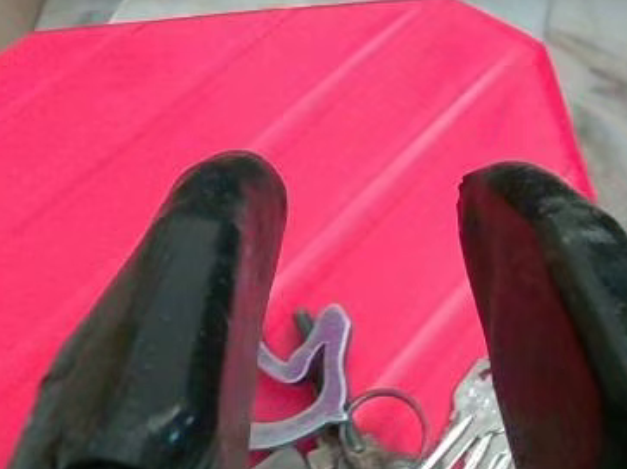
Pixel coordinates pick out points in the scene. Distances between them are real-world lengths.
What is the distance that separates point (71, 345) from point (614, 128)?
0.843 meters

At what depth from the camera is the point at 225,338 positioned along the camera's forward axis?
62 mm

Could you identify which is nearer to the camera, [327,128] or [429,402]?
[429,402]

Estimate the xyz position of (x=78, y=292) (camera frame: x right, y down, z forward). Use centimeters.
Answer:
(-8.1, 2.0, 24.2)

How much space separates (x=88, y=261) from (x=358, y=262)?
0.095 meters

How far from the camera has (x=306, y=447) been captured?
20.6 cm

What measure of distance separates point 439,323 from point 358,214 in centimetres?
5.0

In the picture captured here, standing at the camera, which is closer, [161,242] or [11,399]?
[161,242]

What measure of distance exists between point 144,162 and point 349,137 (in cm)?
8.0

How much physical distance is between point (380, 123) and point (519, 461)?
0.200 meters

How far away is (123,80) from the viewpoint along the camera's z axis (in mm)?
298

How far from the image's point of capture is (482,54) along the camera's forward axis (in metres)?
0.287

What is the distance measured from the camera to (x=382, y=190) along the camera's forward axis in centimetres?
25.3

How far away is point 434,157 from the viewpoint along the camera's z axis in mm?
260

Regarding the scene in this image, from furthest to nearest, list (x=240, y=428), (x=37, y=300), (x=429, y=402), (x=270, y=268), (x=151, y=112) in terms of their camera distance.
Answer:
1. (x=151, y=112)
2. (x=37, y=300)
3. (x=429, y=402)
4. (x=270, y=268)
5. (x=240, y=428)

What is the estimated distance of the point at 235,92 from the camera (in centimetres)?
28.7

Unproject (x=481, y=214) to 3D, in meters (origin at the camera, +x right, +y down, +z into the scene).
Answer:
(0.022, -0.003, 0.092)

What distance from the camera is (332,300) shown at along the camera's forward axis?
0.754ft

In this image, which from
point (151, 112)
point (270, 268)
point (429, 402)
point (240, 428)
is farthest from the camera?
point (151, 112)

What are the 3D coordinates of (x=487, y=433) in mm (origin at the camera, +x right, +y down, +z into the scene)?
(50, 57, 200)

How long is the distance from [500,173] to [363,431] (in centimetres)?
13.5

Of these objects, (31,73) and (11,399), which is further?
(31,73)

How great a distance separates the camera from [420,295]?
22.7 cm
